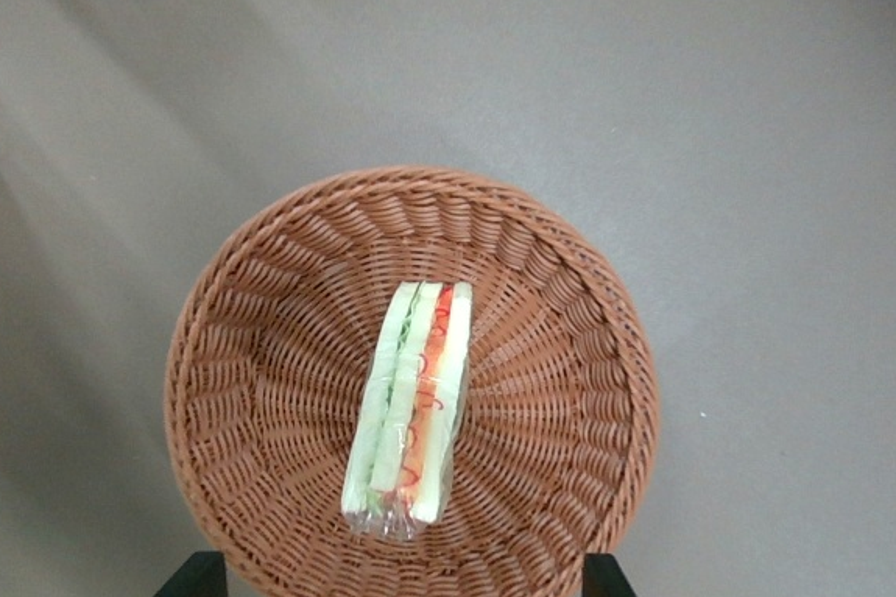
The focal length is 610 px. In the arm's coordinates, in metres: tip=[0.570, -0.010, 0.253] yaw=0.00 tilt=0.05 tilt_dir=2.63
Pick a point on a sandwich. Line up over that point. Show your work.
Sandwich: at (410, 410)
Spot straight below the gripper: (441, 431)
Error right in the image ≈ -0.016 m
Error up in the image ≈ 0.009 m
Image right, in the arm's axes = (cos(yaw), sin(yaw)) = (cos(0.00), sin(0.00)) = (1.000, 0.000)
Image up, in the arm's axes = (-sin(yaw), cos(yaw)) = (0.000, 1.000)
Move = error right × image right + error up × image up = -0.016 × (1.000, 0.000) + 0.009 × (0.000, 1.000) = (-0.016, 0.009) m
Target = tip + move = (0.570, -0.010) + (-0.016, 0.009) = (0.554, -0.001) m
Distance to move = √((-0.016)² + 0.009²) = 0.018 m
Already lined up (within 0.02 m)? 0.018 < 0.02, so yes
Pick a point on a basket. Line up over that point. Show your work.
Basket: at (567, 454)
Spot straight below the gripper: (441, 431)
Error right in the image ≈ 0.078 m
Error up in the image ≈ -0.039 m
Image right, in the arm's axes = (cos(yaw), sin(yaw)) = (cos(0.00), sin(0.00)) = (1.000, 0.000)
Image up, in the arm's axes = (-sin(yaw), cos(yaw)) = (0.000, 1.000)
Move = error right × image right + error up × image up = 0.078 × (1.000, 0.000) + (-0.039) × (0.000, 1.000) = (0.078, -0.039) m
Target = tip + move = (0.570, -0.010) + (0.078, -0.039) = (0.648, -0.049) m
Distance to move = √(0.078² + (-0.039)²) = 0.087 m
Already lined up (within 0.02 m)? 0.087 ≥ 0.02, so no
